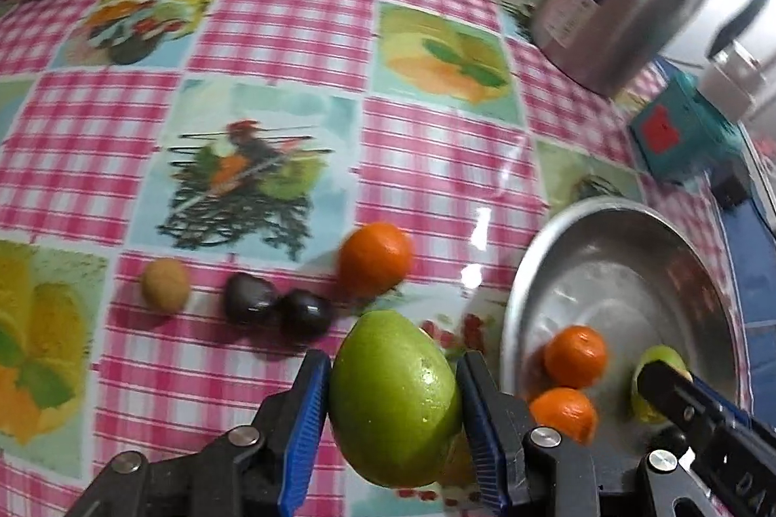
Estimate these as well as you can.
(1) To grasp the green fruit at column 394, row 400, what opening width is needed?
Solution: That'd be about 3.6 cm.
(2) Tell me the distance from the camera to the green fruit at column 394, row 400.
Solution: The camera is 9.8 cm from the green fruit at column 394, row 400.
